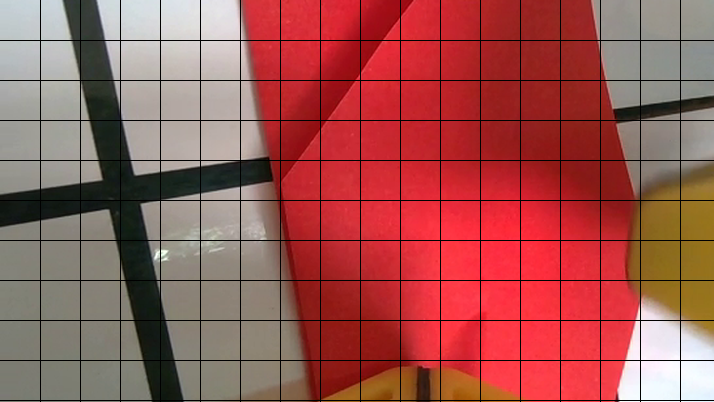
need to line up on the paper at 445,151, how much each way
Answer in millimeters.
Right 4 millimetres and up 36 millimetres

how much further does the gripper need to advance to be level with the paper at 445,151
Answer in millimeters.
Around 28 millimetres

